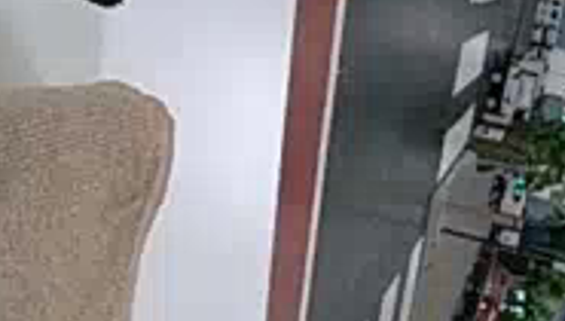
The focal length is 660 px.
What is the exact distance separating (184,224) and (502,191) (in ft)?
31.77

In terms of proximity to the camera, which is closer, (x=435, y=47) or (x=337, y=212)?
(x=337, y=212)

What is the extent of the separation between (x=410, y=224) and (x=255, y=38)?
18.391 ft

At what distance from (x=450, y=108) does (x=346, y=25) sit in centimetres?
357.3

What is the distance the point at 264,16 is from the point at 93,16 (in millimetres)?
171

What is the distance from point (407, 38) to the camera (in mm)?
4378

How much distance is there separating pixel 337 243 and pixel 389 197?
112.0 centimetres

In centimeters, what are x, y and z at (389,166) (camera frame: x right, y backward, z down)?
(77.6, -470.3, 4.5)

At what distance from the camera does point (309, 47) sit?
112.36 inches

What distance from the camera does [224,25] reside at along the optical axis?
42.4 centimetres

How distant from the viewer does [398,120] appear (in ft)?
15.25

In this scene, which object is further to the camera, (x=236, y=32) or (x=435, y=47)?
(x=435, y=47)

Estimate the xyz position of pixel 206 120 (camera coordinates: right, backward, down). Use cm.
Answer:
(-4.6, -42.8, -2.5)

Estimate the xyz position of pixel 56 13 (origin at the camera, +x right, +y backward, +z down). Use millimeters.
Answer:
(-94, -301, -62)

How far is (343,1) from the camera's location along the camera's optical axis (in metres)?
3.07

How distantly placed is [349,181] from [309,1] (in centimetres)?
142.2

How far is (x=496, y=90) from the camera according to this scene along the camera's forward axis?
30.433 feet

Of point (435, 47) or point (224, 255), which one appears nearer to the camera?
point (224, 255)

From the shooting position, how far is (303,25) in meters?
2.73

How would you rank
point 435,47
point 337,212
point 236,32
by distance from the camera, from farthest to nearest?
point 435,47 > point 337,212 > point 236,32

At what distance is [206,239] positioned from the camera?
46.5 cm

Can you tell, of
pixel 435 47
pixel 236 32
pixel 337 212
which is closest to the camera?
pixel 236 32

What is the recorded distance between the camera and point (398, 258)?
571.3cm
